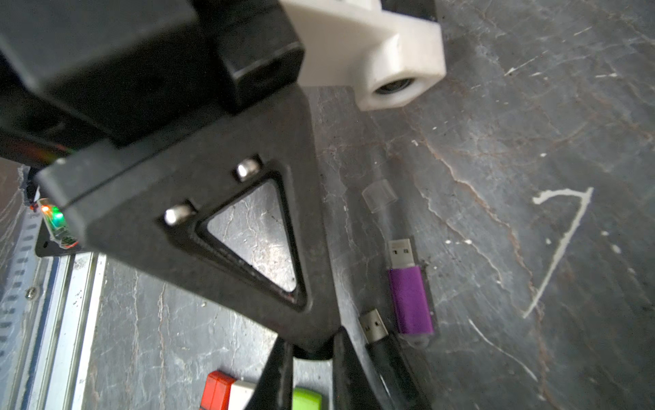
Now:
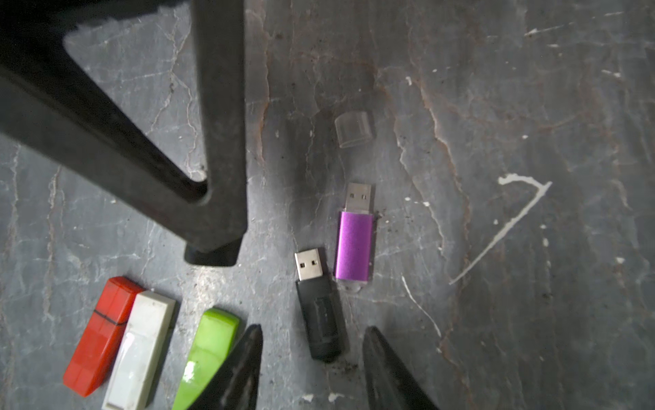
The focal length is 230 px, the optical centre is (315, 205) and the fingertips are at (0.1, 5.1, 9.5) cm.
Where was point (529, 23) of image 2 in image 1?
[504, 65]
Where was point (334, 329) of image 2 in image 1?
[415, 391]
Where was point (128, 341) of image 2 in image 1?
out of view
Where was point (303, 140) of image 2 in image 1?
[340, 215]
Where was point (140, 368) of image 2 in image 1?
out of view
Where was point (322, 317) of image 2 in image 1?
[400, 379]
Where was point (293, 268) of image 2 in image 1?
[359, 333]
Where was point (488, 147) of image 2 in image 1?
[509, 174]
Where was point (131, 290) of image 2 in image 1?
[226, 382]
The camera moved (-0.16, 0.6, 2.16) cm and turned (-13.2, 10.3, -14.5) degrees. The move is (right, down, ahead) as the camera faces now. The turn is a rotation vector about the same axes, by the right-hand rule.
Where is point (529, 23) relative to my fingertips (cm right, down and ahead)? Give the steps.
Same point in image 1: (504, 65)
Lens distortion: small
Corrected for the turn = (504, 65) rotated by (13.2, -10.3, 14.5) degrees = (498, 59)
Shift in y = 59 - 23 = 36 px
Pixels from centre = 59 - 205 = -146 px
Depth = (focal length * move down - pixels from centre * move ahead) / shift = (230 * 0.6 - (-146) * 2.16) / 36 = (138 - (-315.36)) / 36 = 453.36 / 36 = 12.6 cm
Right of the camera ~ 11.8 cm
Down from the camera ~ -9.3 cm
Offset = (right, down, depth) - fingertips = (11.8, -9.3, 12.6) - (0.1, 5.1, 9.5) = (11.7, -14.4, 3.1) cm
Between the fingers? no
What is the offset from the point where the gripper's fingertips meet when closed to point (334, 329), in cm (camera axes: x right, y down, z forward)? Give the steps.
Same point in image 1: (415, 391)
Lens distortion: small
Corrected for the turn = (415, 391) rotated by (13.2, -10.3, 14.5) degrees = (325, 322)
Shift in x = 325 - 334 = -9 px, too small to triangulate
Depth by eye ~ 11.5 cm
Right of the camera ~ 0.9 cm
Down from the camera ~ 5.8 cm
Offset = (right, down, depth) - fingertips = (0.9, 5.8, 11.5) - (0.1, 5.1, 9.5) = (0.8, 0.7, 2.0) cm
Between the fingers? maybe
